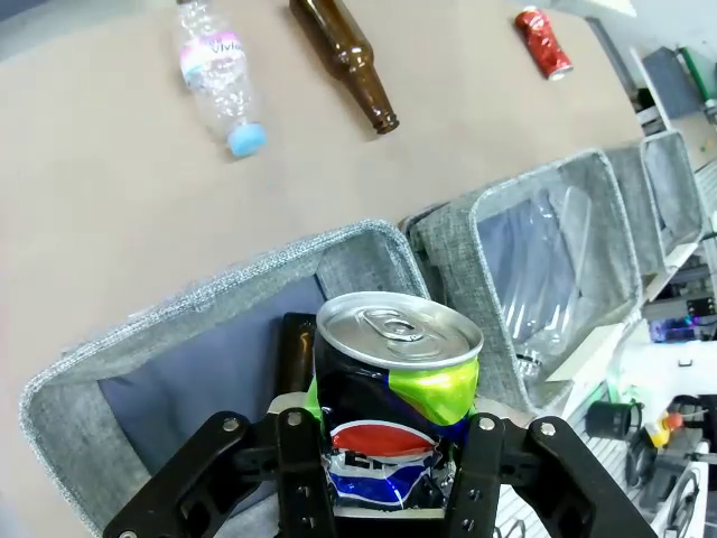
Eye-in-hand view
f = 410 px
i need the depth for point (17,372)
Around 10.4 in.
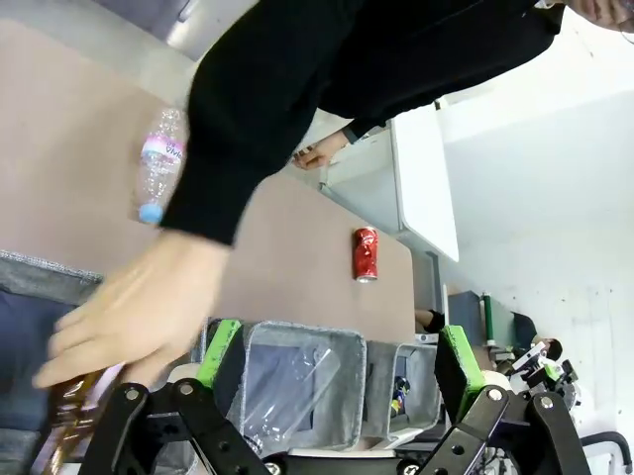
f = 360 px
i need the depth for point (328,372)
Around 26.1 in.
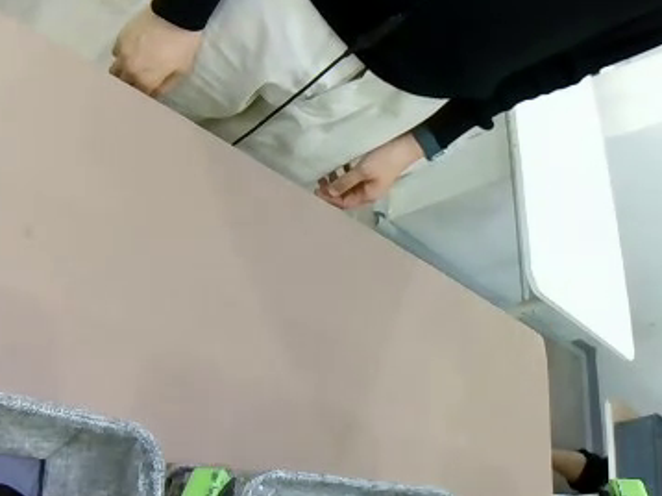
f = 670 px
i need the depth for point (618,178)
Around 87.9 in.
